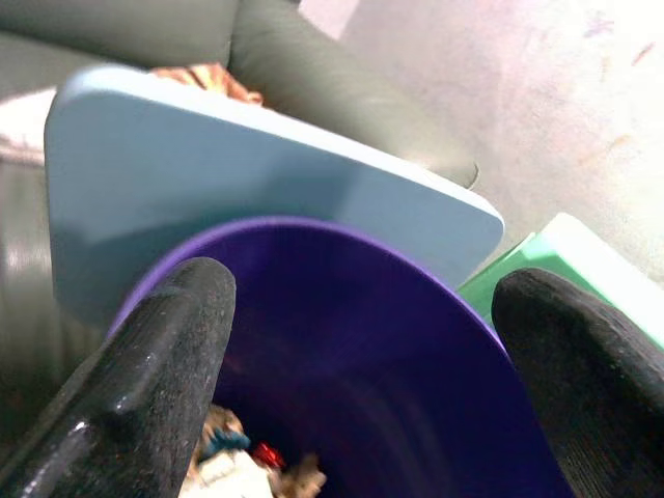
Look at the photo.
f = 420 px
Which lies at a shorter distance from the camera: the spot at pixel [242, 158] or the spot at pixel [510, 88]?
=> spot at pixel [242, 158]
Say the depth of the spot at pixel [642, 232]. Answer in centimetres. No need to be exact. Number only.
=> 80
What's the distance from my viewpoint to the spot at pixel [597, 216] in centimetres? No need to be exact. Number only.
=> 85
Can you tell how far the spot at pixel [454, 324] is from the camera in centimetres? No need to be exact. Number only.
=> 34
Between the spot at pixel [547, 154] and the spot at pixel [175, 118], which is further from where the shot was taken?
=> spot at pixel [547, 154]
